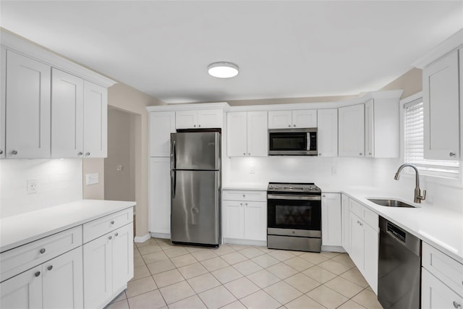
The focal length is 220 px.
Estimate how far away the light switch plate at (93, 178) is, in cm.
260.2
